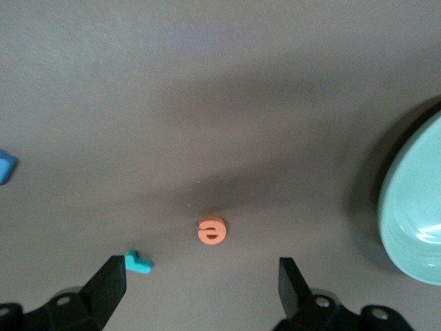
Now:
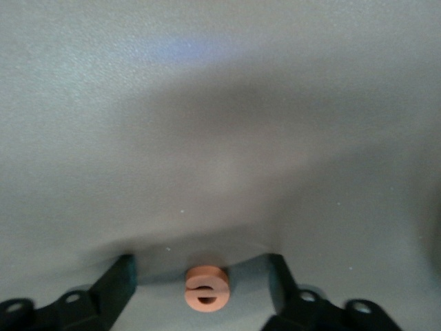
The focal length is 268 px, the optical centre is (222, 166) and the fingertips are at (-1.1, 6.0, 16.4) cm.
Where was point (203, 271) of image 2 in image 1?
[211, 218]
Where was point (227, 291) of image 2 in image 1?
[224, 231]
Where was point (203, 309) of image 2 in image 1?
[209, 242]
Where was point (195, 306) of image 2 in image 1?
[203, 240]
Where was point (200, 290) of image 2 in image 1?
[208, 230]
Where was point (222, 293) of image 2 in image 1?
[222, 232]
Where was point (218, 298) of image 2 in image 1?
[219, 235]
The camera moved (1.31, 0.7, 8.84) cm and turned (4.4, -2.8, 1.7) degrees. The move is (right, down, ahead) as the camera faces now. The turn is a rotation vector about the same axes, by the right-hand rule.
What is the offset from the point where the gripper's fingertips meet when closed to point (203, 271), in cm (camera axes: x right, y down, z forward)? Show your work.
In image 1: (211, 218)
Lens distortion: small
Without the rotation = (211, 218) rotated by (-4.4, 2.8, -1.7) degrees = (226, 240)
Disparity in y = 240 - 271 = -31 px
Pixels from centre = 240 - 166 = 74 px
Depth = (focal length * move down - pixels from centre * move ahead) / disparity = (268 * 0.7 - 74 * 8.84) / (-31) = (187.6 - 654.16) / (-31) = -466.56 / (-31) = 15.1 cm
Right of the camera = (x - centre x) * depth / focal length = (203 - 222) * 15.1 / 268 = -1.1 cm
Down from the camera = (y - centre y) * depth / focal length = (271 - 166) * 15.1 / 268 = 5.9 cm
Offset = (right, down, depth) - fingertips = (-1.1, 5.9, 15.1) - (-1.1, 6.0, 16.4) = (0.0, -0.1, -1.3) cm
Would the fingertips close on that exact spot? yes
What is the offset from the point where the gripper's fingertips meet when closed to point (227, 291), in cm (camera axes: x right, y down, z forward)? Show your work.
In image 1: (224, 231)
Lens distortion: small
Without the rotation = (224, 231) rotated by (-4.4, 2.8, -1.7) degrees = (240, 253)
Disparity in y = 253 - 291 = -38 px
Pixels from centre = 253 - 166 = 87 px
Depth = (focal length * move down - pixels from centre * move ahead) / disparity = (268 * 0.7 - 87 * 8.84) / (-38) = (187.6 - 769.08) / (-38) = -581.48 / (-38) = 15.3 cm
Right of the camera = (x - centre x) * depth / focal length = (227 - 222) * 15.3 / 268 = 0.3 cm
Down from the camera = (y - centre y) * depth / focal length = (291 - 166) * 15.3 / 268 = 7.1 cm
Offset = (right, down, depth) - fingertips = (0.3, 7.1, 15.3) - (-1.1, 6.0, 16.4) = (1.4, 1.1, -1.1) cm
Would the fingertips close on that exact spot? maybe
